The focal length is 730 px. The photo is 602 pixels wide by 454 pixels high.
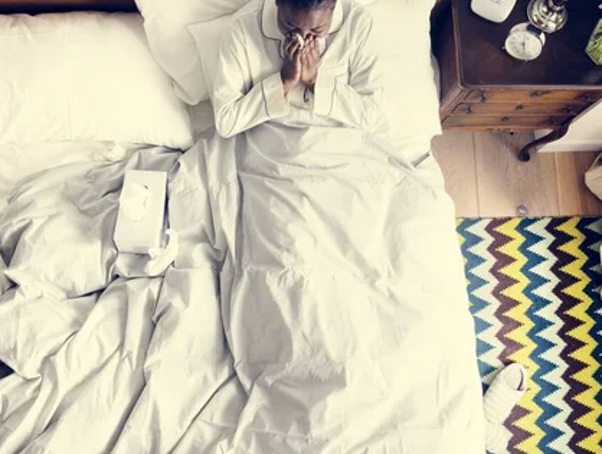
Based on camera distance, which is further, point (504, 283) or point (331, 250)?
point (504, 283)

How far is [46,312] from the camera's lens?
149 cm

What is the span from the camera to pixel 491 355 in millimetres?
2108

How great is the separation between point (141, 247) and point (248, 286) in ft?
0.80

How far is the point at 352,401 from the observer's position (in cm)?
142

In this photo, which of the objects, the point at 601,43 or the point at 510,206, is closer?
the point at 601,43

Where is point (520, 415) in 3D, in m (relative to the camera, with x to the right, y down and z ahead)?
(0.62, 0.54, 2.08)

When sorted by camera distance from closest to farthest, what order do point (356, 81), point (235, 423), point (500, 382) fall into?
point (235, 423)
point (356, 81)
point (500, 382)

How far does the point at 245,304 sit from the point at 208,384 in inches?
7.1

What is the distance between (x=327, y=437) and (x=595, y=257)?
4.02ft

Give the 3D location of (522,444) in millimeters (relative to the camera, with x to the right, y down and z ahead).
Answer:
(620, 612, 2059)

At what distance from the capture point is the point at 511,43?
71.5 inches

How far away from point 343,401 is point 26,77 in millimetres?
994

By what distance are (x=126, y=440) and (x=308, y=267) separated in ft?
1.65

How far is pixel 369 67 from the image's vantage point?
5.56 feet

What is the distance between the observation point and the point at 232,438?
140 cm

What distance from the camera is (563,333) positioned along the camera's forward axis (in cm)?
216

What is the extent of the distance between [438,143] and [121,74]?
1034 millimetres

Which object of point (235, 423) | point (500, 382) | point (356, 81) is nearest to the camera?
point (235, 423)

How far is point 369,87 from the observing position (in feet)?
5.55

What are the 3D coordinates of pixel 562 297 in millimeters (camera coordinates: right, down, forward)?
(770, 210, 2189)

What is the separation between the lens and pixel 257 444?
4.59ft
